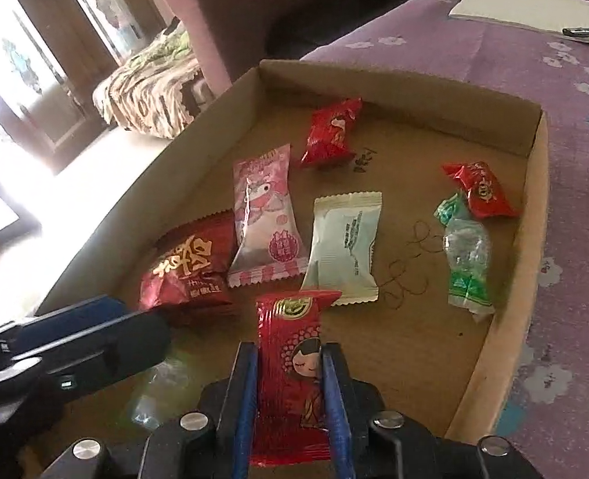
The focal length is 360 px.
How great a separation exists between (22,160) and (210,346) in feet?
9.70

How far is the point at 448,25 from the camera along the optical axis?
1.027ft

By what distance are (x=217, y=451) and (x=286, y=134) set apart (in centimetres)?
20.9

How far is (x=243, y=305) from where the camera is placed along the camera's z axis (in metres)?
0.17

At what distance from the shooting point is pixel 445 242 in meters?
0.14

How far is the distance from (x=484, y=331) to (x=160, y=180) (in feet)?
0.65

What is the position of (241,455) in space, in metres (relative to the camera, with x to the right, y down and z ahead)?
(-0.012, 0.049, 0.070)

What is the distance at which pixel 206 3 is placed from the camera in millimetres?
960

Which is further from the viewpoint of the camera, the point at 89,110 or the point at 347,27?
the point at 89,110

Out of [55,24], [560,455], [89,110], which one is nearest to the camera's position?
[560,455]

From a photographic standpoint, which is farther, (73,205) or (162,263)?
(73,205)

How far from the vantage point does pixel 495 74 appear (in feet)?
0.78

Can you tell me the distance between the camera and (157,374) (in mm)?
158

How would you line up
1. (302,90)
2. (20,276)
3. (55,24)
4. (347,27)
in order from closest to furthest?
(302,90) < (347,27) < (20,276) < (55,24)

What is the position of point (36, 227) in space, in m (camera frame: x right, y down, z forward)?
(-1.795, -0.108, 2.021)

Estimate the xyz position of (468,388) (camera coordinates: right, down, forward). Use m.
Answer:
(0.068, 0.056, 0.118)

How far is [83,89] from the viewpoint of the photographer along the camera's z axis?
2354mm

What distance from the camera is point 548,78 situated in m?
0.22

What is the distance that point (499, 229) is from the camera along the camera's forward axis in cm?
15.4

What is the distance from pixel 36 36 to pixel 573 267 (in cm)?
314.4

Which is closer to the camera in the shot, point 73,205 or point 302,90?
point 302,90

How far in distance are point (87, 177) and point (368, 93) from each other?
241.7 cm

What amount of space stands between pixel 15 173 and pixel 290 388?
2.95 metres
